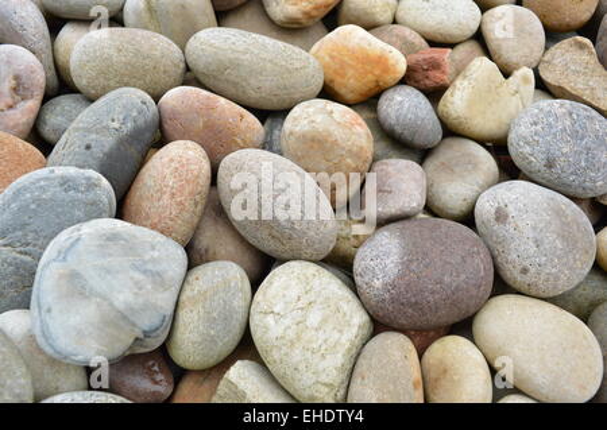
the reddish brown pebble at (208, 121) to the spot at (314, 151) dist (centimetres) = 5.5
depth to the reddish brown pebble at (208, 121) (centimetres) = 36.7
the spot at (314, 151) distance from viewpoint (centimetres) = 35.8
